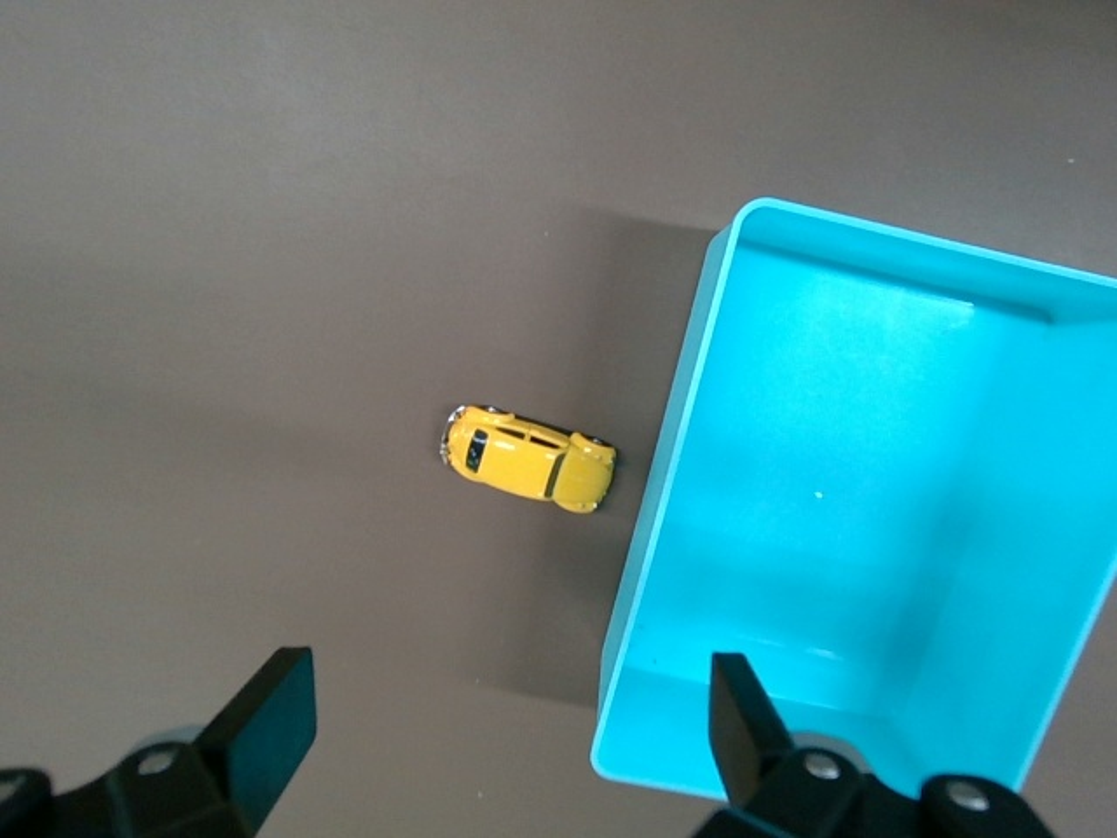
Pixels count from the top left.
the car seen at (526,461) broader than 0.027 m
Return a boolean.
True

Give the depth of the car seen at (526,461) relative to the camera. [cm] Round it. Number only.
41

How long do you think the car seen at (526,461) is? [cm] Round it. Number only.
11

